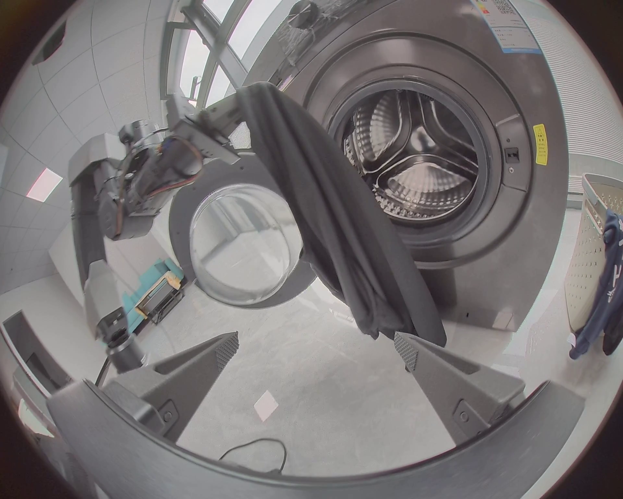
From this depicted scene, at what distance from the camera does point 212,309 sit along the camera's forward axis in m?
1.302

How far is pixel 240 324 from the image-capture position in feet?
3.089

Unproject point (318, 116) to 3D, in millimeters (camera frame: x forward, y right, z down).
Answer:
(288, 13, -268)

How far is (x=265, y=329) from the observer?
0.801m

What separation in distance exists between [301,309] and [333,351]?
29.9cm

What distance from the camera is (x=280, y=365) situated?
589 mm

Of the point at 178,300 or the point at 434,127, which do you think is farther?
the point at 178,300

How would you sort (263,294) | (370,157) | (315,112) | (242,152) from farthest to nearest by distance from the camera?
(370,157)
(263,294)
(242,152)
(315,112)

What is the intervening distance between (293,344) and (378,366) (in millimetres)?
365

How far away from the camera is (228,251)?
0.426 metres

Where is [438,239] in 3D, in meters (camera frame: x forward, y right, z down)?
(0.292, 0.256, -0.018)

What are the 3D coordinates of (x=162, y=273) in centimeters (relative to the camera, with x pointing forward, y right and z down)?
(208.2, -234.6, 38.1)

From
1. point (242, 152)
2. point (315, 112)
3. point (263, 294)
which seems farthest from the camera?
point (263, 294)

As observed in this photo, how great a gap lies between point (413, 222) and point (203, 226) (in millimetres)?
525

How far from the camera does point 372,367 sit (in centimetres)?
43.3

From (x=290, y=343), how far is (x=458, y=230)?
69.9 centimetres

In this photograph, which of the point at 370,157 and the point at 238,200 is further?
the point at 370,157

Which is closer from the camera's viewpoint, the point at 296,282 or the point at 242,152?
the point at 242,152

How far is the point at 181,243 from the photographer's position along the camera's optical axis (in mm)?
389

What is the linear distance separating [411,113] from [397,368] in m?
0.738

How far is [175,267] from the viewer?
7.411 ft

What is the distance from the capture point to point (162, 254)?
7.349 ft

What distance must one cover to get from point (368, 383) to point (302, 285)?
35.7 centimetres
